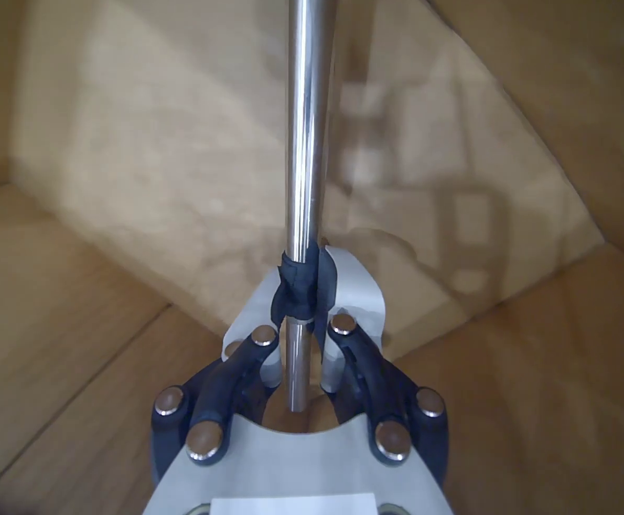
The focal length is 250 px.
Input: Looking at this photo, would you say the spot at 272,74 is nearer to the camera than the steel rod at 305,135? (Y/N)
Output: N
Input: Looking at this photo, would you say the spot at 146,324 is nearer to the camera than the spot at 316,43? (Y/N)
Output: N
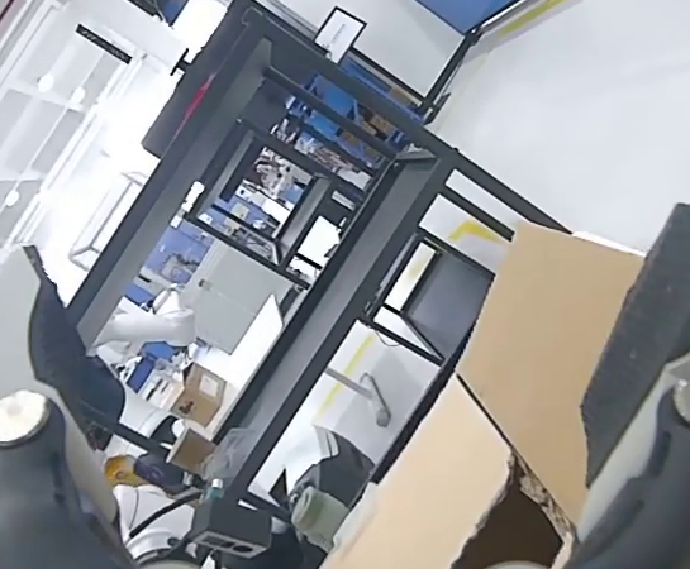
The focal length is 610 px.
Input: Looking at this photo, would you say the spot at 575,311 is nearer to the camera than the spot at 481,352? (Y/N)
Output: Y
Input: Looking at this photo, would you say the spot at 685,414 is nearer to the camera than the spot at 480,522? (Y/N)
Output: Y
